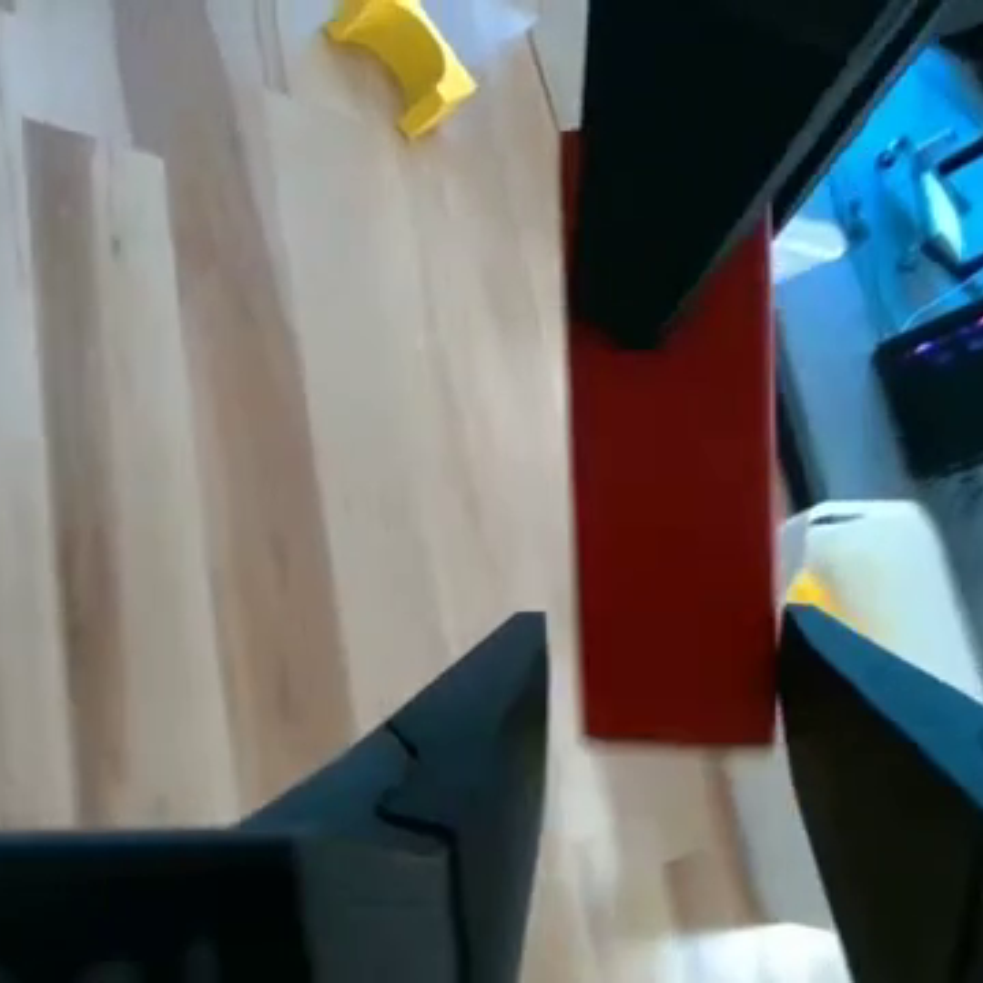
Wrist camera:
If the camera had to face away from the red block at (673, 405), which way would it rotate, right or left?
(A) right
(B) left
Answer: B
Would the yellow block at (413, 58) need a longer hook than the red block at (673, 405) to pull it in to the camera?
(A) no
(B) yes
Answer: B
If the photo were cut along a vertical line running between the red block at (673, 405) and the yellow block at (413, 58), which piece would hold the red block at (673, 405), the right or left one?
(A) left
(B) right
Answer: B
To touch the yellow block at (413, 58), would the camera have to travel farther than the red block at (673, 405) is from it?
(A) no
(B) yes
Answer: B
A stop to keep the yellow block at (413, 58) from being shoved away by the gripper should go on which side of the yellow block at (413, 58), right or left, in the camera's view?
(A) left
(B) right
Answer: A
